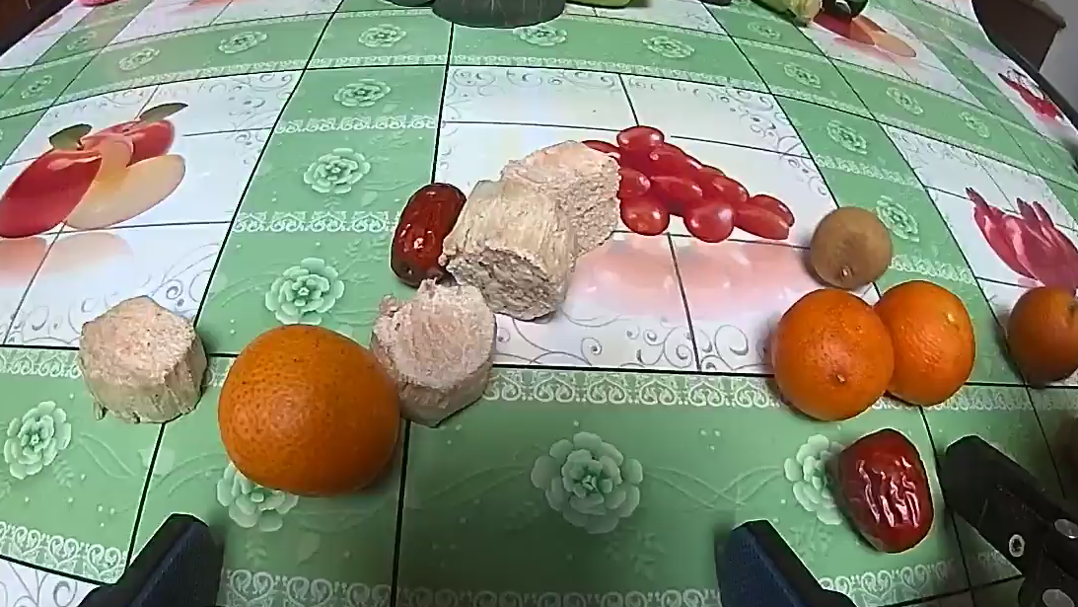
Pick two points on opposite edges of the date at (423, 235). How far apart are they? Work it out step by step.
Physical size: about 2.7 cm
Opposite edges: (406, 283), (442, 183)
Apparent size = sqrt((442 - 406)^2 + (283 - 183)^2) = 106 px
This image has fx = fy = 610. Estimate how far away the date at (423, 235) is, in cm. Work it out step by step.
Depth = focal length * physical size / apparent size = 610 * 2.7 / 106 = 15.5 cm
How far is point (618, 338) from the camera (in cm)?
14.5
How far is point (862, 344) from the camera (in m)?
0.12
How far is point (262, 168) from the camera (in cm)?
18.2
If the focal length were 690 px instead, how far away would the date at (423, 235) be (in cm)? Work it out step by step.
Depth = focal length * physical size / apparent size = 690 * 2.7 / 106 = 17.6 cm
